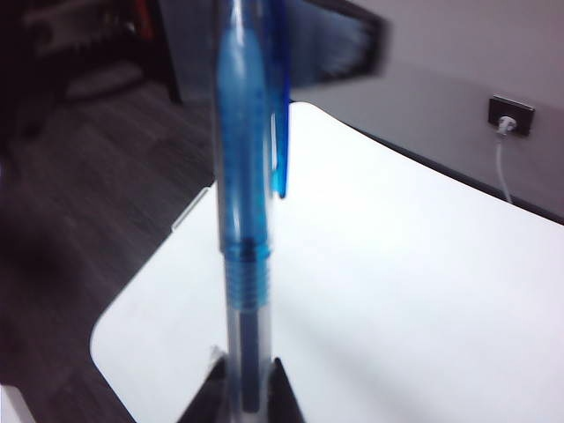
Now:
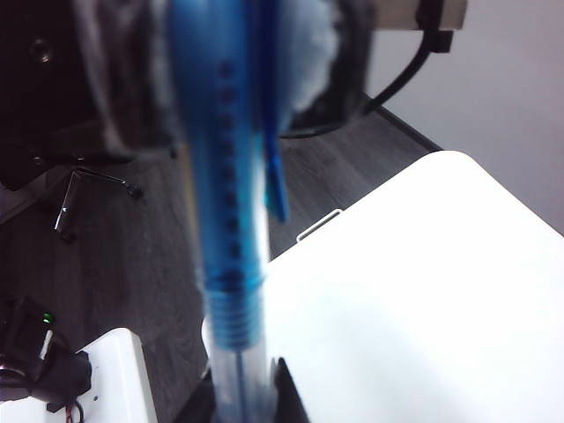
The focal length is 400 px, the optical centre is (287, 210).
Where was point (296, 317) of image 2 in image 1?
[190, 305]
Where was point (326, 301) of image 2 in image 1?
[215, 279]
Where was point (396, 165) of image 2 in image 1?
hidden
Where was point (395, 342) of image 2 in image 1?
[287, 294]
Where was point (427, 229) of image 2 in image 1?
[291, 179]
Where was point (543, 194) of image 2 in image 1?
[395, 121]
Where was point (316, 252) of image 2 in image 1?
[194, 234]
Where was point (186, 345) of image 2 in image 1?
hidden
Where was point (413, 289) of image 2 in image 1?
[292, 239]
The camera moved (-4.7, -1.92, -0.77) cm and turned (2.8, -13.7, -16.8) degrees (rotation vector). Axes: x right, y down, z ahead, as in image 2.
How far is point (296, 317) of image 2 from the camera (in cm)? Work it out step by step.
In image 1: (190, 305)
Lens distortion: small
With the camera's turn undone = (190, 305) rotated by (-2.8, 13.7, 16.8) degrees = (260, 304)
Disparity in x = 260 − 296 = -36 px
Pixels from centre = 260 − 287 = -27 px
Depth = (focal length × move right − pixels from centre × move ahead) / disparity = (400 × (-4.7) − (-27) × (-0.77)) / (-36) = (-1880 − 20.79) / (-36) = -1900.79 / (-36) = 52.8 cm
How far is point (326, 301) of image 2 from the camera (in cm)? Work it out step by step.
In image 1: (215, 279)
Lens distortion: small
With the camera's turn undone = (215, 279) rotated by (-2.8, 13.7, 16.8) degrees = (290, 288)
Disparity in x = 290 − 326 = -36 px
Pixels from centre = 290 − 287 = 3 px
Depth = (focal length × move right − pixels from centre × move ahead) / disparity = (400 × (-4.7) − 3 × (-0.77)) / (-36) = (-1880 − (-2.31)) / (-36) = -1877.69 / (-36) = 52.2 cm
